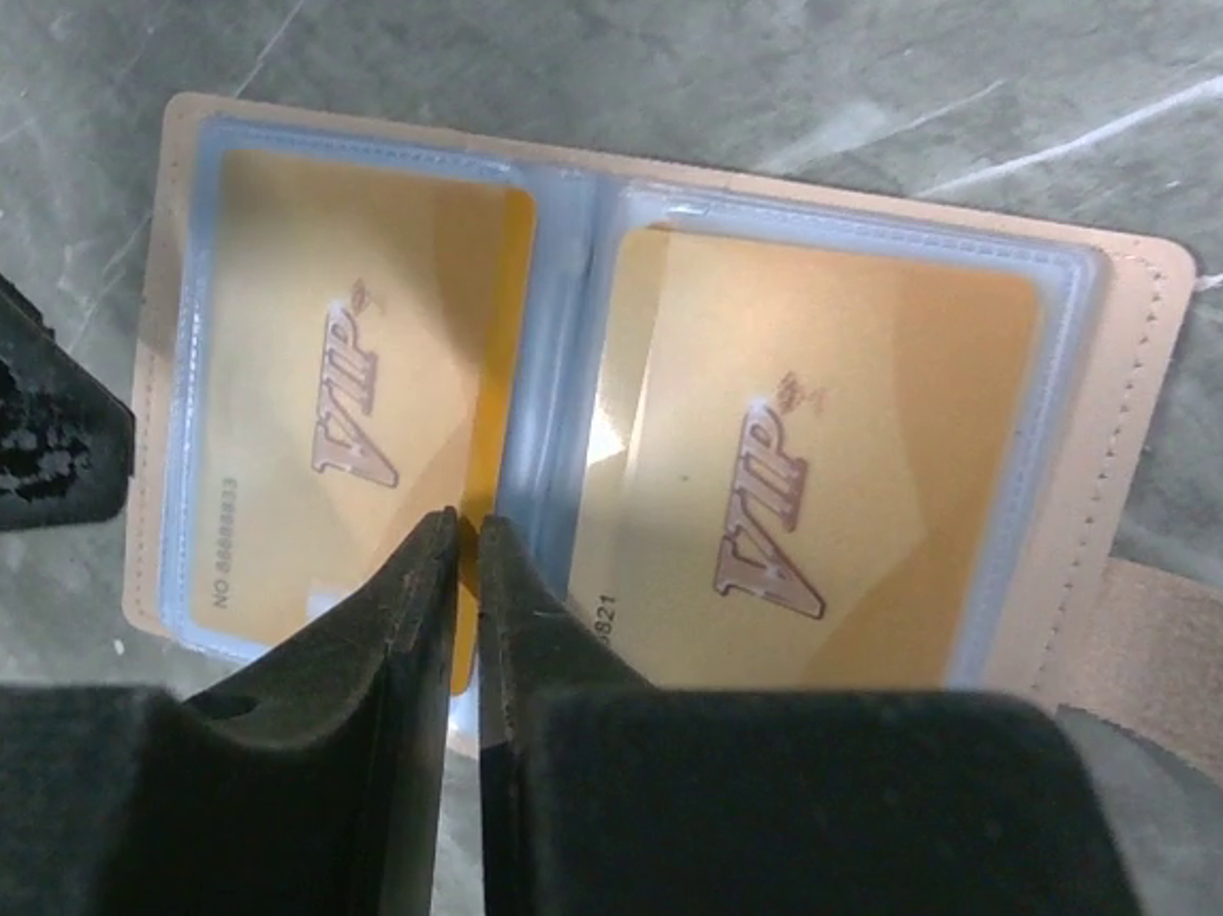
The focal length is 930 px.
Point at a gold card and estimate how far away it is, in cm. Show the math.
Location: (814, 370)
Edge pixels: (589, 444), (993, 500)
Apparent size = √((993 − 589)² + (500 − 444)²) = 408 px
Actual size ≈ 5.6 cm
Distance from the camera = focal length × actual size / apparent size = 930 × 5.6 / 408 = 12.8 cm
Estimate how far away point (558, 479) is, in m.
0.144
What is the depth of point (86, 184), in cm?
18.4
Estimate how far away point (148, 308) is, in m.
0.179
